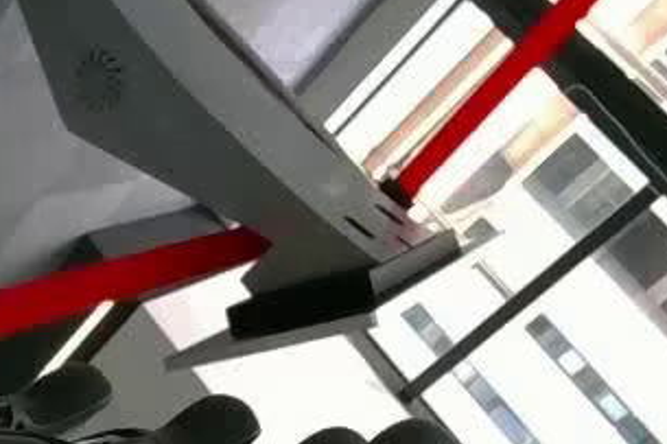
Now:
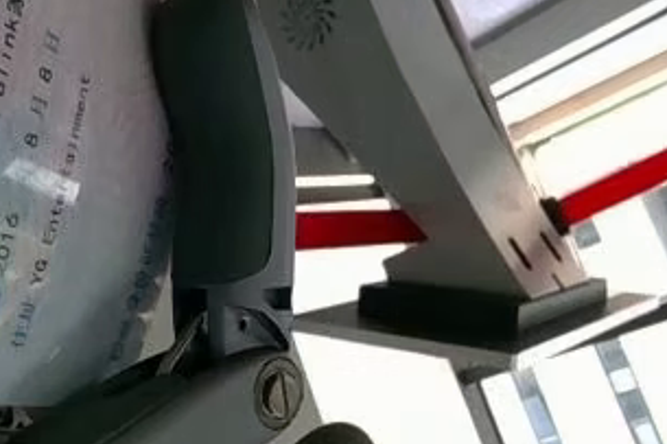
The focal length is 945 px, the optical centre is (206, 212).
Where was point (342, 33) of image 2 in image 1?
[136, 87]
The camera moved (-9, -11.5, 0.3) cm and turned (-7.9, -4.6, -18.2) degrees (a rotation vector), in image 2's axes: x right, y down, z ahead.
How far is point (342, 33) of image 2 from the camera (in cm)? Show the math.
In image 1: (136, 87)
Lens distortion: small
With the camera's turn undone = (136, 87) rotated by (7.9, 4.6, 18.2) degrees = (275, -51)
Disparity in y = -51 − 33 = -84 px
Pixels from centre = -51 − 212 = -263 px
Depth = (focal length × move down − pixels from centre × move ahead) / disparity = (945 × (-11.5) − (-263) × 0.3) / (-84) = (-10867.5 − (-78.9)) / (-84) = -10788.6 / (-84) = 128.4 cm
